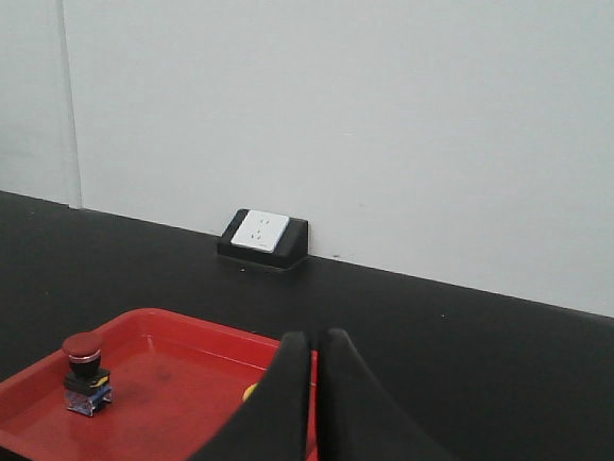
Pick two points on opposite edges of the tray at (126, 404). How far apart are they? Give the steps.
Actual span ≈ 26.3 cm
Edge pixels: (32, 459), (251, 333)
Apparent span = √((251 - 32)² + (459 - 333)²) = 253 px
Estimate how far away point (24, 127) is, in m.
1.208
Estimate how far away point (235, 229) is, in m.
0.979
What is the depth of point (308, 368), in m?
0.100
